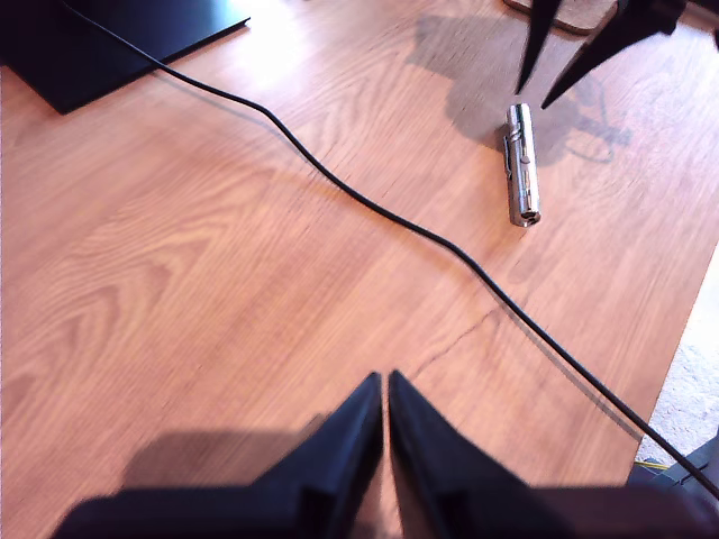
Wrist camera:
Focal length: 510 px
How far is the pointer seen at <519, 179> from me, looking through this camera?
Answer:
About 35.7 centimeters.
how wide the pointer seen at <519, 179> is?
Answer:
Probably around 2.2 centimeters.
